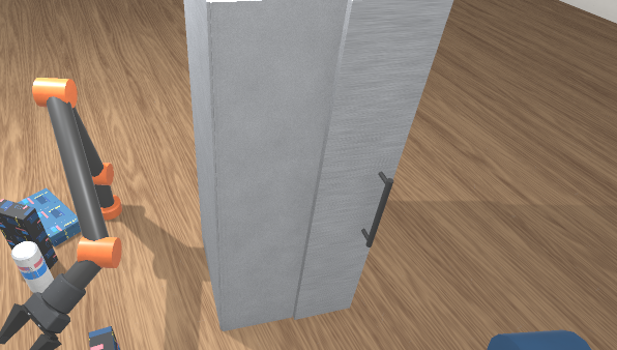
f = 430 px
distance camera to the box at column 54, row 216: 105.8 centimetres
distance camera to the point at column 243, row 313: 89.9 centimetres
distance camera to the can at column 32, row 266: 86.6 centimetres
